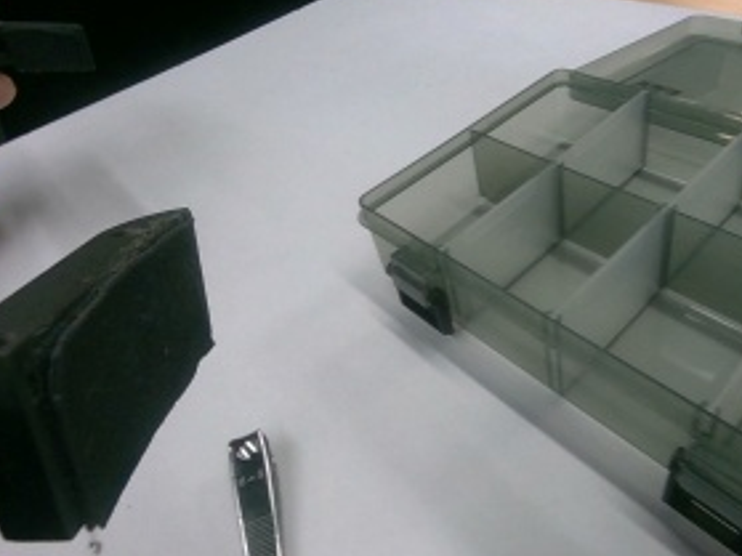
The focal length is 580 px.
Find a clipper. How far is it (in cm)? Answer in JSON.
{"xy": [253, 490], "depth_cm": 18.1}
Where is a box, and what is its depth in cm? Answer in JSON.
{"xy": [626, 251], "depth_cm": 18.5}
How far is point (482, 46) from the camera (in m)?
0.415
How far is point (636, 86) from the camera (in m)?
0.255
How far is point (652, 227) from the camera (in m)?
0.192
